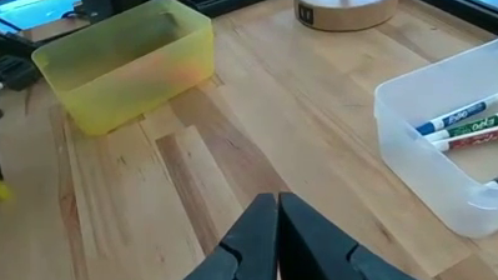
Prompt: How wide should I open the fingers to get around the yellow bin located at (106, 93)? (in mm) A rough figure will do.
Response: 182 millimetres

Prompt: What is the depth value of the blue marker located at (478, 106)? (in mm) A rough figure will do.
Response: 367 millimetres

Prompt: What's the 3D distance the yellow bin located at (106, 93) to the blue marker located at (478, 106)? (in mm) A rough figure will do.
Response: 359 millimetres

